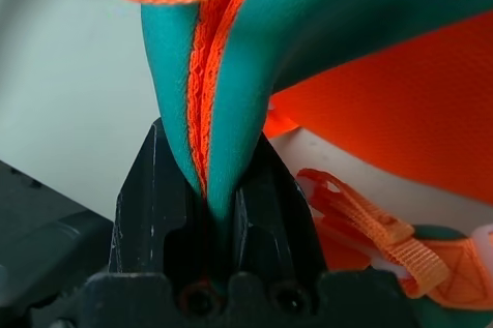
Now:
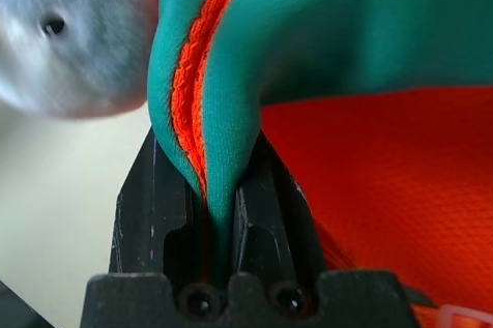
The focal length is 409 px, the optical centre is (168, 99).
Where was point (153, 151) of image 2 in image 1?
on the gripper
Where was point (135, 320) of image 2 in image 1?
on the gripper
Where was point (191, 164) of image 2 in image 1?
moved
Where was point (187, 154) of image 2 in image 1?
moved
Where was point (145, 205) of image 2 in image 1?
on the gripper
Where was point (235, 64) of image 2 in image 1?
moved
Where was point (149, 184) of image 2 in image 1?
on the gripper
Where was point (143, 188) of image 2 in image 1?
on the gripper
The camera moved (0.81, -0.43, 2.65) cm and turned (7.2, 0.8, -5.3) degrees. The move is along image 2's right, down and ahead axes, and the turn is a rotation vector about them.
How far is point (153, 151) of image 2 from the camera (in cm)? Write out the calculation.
In image 1: it moves with the camera, so can't triangulate
Depth by eye ≈ 9.7 cm
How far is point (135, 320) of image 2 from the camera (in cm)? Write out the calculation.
In image 1: it moves with the camera, so can't triangulate
Depth by eye ≈ 5.8 cm
